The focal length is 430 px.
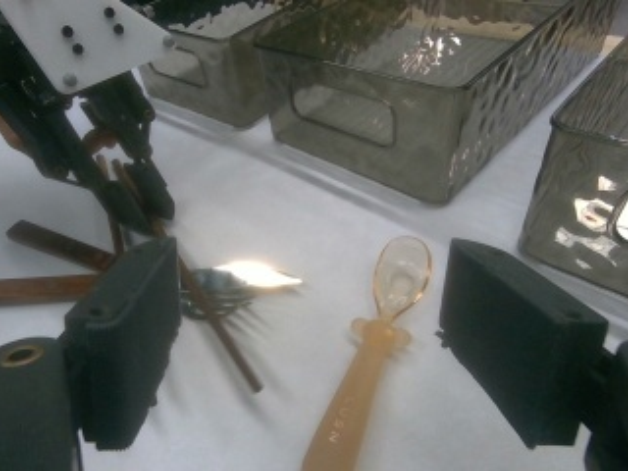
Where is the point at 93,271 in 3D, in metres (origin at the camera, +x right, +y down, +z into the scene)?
(-0.136, 0.022, 0.249)

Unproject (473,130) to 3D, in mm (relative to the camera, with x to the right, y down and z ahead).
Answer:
(88, -59, 248)

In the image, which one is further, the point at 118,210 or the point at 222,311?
the point at 118,210

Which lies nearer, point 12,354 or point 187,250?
point 12,354

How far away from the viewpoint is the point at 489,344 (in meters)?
0.089

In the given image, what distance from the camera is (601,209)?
19.1 centimetres

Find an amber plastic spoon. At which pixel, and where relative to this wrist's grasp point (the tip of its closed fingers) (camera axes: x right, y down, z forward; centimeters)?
(367, 362), offset (2.6, 4.7, 7.7)

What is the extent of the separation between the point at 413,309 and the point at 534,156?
0.151 meters

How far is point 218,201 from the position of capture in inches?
11.48

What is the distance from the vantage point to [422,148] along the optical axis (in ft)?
0.803

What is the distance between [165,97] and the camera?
1.320 feet

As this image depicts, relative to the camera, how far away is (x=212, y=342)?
0.211 meters

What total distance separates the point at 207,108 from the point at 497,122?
0.232 m

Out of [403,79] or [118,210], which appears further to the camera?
[118,210]

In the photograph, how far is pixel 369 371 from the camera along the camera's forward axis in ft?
0.608

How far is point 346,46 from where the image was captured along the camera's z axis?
36.0cm

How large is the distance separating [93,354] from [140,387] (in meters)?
0.012

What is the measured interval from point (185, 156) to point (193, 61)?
0.079m
